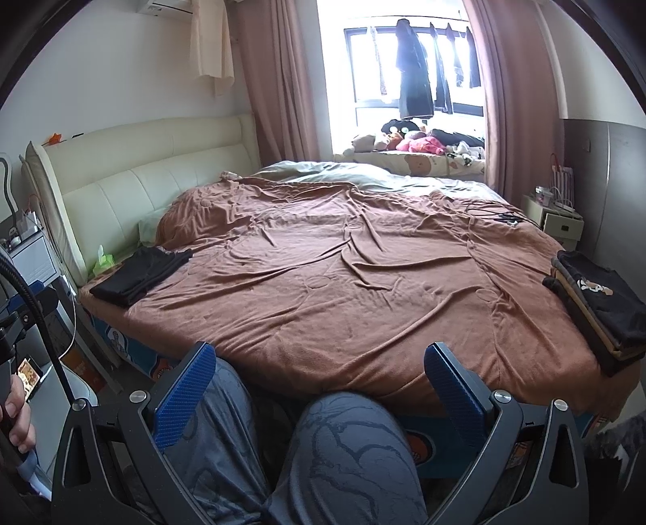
> what is distance of the spot at [433, 123] to the camera
Roughly is fine.
Approx. 1.9m.
> distance from camera to the spot at [398, 138]? Roughly is fine.
Approx. 1.9m.
> What distance separates the spot at [324, 169] from the camera? Roughly is fine.
Approx. 1.5m.
> Is the spot at [443, 78] at less than 0.9m from the camera?
No.
